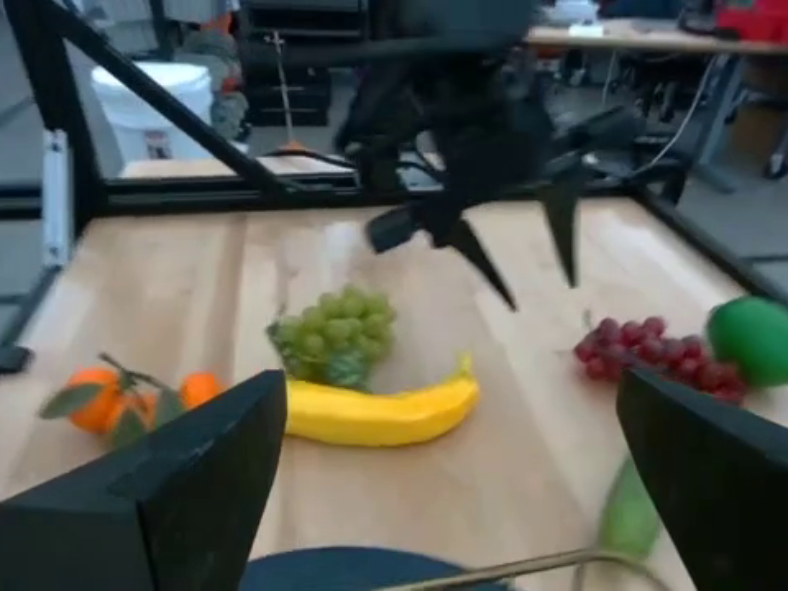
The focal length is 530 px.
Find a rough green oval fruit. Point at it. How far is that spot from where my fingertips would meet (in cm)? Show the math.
Where the fingertips would meet: at (451, 388), depth ≈ 10.9 cm
Rough green oval fruit: at (755, 334), depth ≈ 42.7 cm
Forward = object depth − fingertip depth = 42.7 − 10.9 = 31.8 cm
Right of the fingertips ≈ 27.9 cm
Down from the fingertips ≈ 1.1 cm
Total distance = √(forward² + right² + down²) = √(31.8² + 27.9² + 1.1²) = 42.3 cm
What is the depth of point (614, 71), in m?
3.274
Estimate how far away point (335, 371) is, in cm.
39.8
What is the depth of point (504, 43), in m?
0.264
